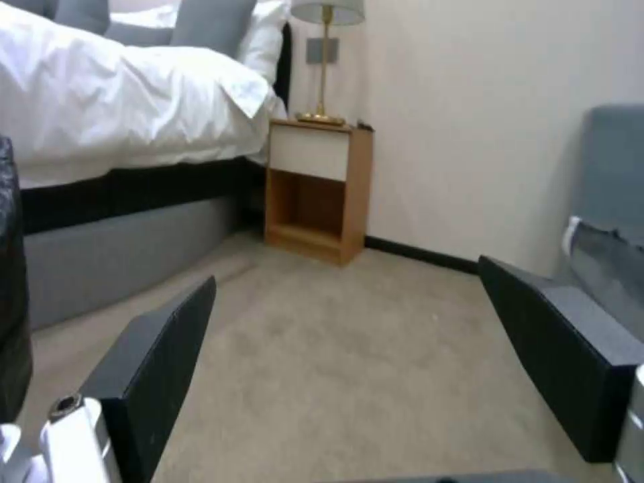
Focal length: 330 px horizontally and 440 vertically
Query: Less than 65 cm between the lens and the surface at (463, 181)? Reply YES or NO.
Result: NO
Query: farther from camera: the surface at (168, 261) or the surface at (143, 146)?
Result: surface at (168, 261)
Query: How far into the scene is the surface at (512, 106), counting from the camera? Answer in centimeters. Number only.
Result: 135.3
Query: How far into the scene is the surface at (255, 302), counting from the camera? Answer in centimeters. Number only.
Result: 106.1
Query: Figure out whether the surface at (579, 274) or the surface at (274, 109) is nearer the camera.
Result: surface at (579, 274)
